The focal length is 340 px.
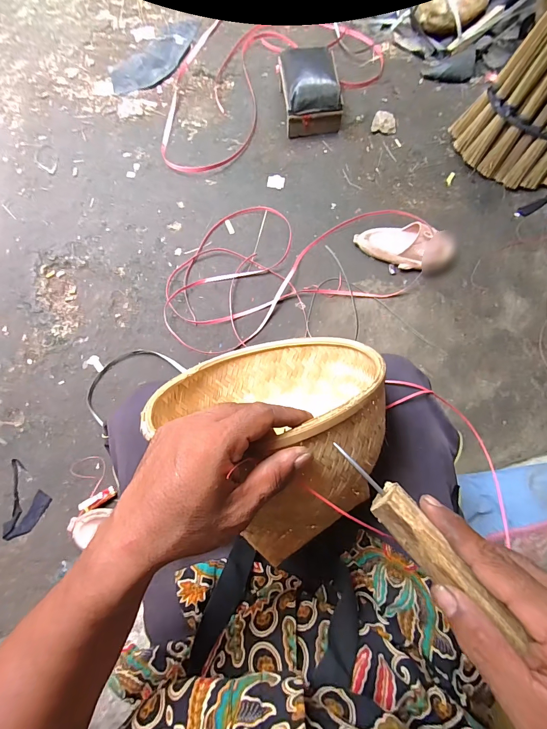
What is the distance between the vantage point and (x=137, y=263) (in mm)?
1008

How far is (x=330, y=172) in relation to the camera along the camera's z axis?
3.447ft

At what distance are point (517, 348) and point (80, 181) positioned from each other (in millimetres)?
1402

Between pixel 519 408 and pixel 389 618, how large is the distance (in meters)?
0.718

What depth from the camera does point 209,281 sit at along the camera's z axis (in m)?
0.975

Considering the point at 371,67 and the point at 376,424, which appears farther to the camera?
the point at 371,67

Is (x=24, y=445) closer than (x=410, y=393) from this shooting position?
No

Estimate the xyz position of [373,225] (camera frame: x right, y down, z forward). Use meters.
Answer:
(0.294, -0.409, 0.985)

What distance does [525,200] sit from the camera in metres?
0.960

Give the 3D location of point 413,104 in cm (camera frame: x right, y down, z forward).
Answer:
(45.8, -84.8, 109.4)

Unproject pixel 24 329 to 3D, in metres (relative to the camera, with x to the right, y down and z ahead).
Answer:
(-0.712, -0.100, 0.960)

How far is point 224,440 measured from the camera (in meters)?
0.216

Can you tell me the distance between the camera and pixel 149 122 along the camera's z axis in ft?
3.772

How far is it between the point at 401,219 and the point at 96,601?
1060 millimetres

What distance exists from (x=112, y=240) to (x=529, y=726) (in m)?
1.193

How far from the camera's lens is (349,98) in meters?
1.106

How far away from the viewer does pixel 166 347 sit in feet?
3.031

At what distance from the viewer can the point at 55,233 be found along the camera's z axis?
103.6 cm

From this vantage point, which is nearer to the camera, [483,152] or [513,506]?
[513,506]

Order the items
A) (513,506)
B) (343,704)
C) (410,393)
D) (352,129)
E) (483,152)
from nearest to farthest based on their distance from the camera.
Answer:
(343,704), (410,393), (513,506), (483,152), (352,129)

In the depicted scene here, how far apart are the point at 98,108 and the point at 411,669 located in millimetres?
1640

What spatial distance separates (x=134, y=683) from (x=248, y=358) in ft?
1.350

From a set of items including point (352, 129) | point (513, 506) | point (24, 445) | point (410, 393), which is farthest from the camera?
point (352, 129)
